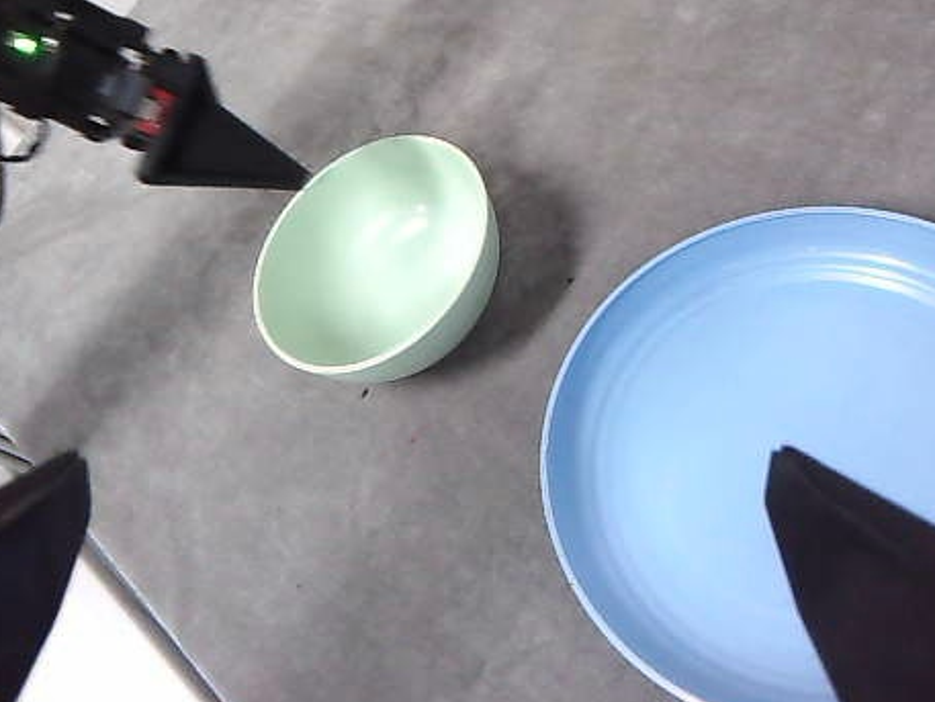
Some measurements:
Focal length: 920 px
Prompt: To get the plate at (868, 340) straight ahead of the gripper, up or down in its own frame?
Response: down

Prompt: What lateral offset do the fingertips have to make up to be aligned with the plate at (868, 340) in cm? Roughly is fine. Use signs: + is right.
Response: 18

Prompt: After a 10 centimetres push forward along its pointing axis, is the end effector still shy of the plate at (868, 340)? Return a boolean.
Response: True

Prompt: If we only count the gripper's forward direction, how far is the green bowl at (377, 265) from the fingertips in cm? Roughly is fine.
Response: 37

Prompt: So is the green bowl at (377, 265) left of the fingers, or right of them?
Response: left

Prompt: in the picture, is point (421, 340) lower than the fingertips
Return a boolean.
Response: False

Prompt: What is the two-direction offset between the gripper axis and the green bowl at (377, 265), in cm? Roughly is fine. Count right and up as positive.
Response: [-3, -12]

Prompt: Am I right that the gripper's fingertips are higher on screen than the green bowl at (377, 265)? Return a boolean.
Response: False

